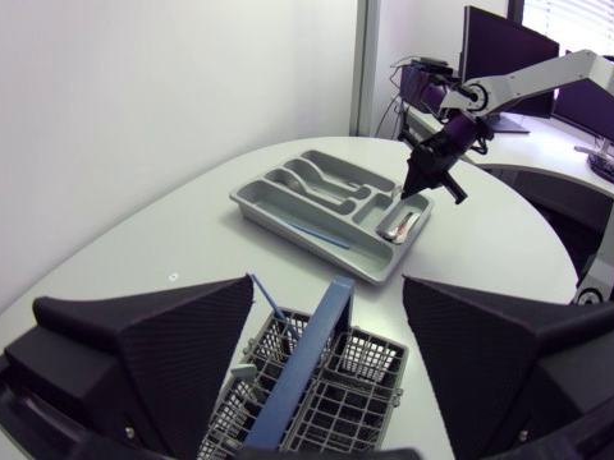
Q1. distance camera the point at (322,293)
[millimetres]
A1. 469 millimetres

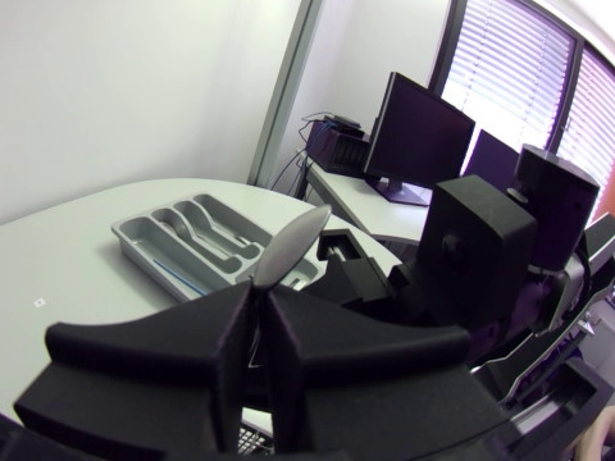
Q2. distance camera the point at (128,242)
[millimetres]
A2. 441 millimetres

